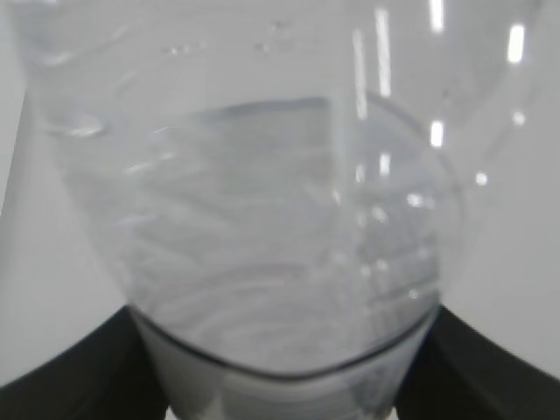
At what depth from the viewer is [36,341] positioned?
1.141ft

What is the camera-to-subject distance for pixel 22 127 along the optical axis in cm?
36.8

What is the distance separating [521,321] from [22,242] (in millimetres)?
380

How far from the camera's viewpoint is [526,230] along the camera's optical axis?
0.305 metres

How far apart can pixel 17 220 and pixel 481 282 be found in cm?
36.3

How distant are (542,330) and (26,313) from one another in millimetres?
385

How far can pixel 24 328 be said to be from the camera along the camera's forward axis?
1.148ft

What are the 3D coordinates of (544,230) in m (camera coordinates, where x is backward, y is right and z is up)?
(-0.306, 0.186, -0.026)

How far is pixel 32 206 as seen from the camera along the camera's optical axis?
0.356m

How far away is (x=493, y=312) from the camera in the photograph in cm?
29.8

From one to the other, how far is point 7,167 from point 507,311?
16.42 inches

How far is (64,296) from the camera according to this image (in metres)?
0.351

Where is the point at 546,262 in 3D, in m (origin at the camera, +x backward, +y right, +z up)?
(-0.300, 0.183, -0.048)

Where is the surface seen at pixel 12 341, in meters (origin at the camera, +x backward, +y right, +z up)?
(-0.350, -0.218, -0.119)

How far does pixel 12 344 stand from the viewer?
349 mm

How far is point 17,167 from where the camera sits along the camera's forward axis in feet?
1.206
